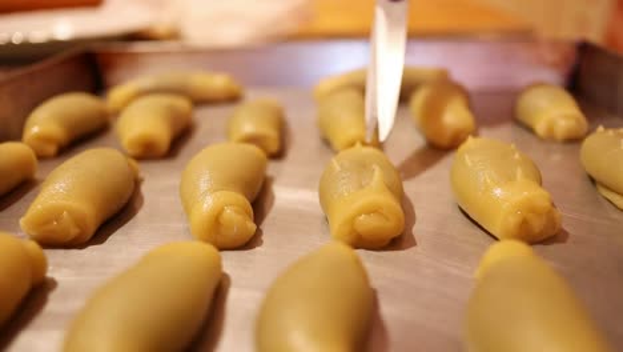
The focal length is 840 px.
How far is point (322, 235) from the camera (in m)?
0.40
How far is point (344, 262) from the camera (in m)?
0.35
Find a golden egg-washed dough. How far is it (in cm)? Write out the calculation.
Location: (177, 86)
Endpoints: (108, 92), (238, 84)
Apparent span = sqrt((238 - 108)**2 + (92 - 84)**2) = 130 px
Real span ~ 8.5 cm
Distance = focal length * real span / apparent span = 840 * 8.5 / 130 = 54.9 cm
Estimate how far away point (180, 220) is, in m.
0.41
